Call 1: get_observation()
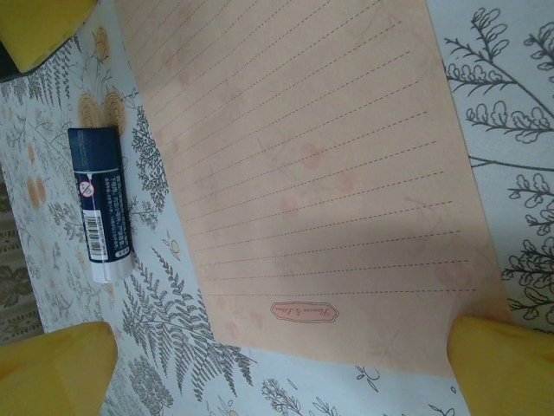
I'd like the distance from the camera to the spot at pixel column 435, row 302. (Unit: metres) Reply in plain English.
About 0.095 meters from the camera.
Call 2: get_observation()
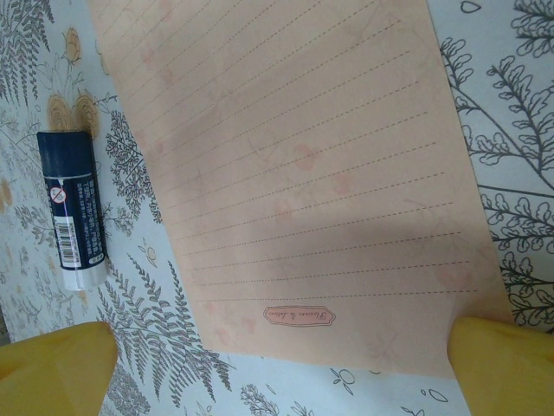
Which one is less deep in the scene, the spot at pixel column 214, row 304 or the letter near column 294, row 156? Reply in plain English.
Closer: the letter near column 294, row 156
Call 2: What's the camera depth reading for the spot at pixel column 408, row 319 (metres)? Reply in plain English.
The depth is 0.101 meters.
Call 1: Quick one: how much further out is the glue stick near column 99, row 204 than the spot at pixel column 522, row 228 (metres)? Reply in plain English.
Roughly 0.124 meters.
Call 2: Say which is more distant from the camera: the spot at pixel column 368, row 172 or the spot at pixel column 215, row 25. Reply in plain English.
It would be the spot at pixel column 215, row 25.
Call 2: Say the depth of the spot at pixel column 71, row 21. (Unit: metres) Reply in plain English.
I'd estimate 0.185 meters.
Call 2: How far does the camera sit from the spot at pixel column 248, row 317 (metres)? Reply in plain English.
Looks like 0.146 meters.
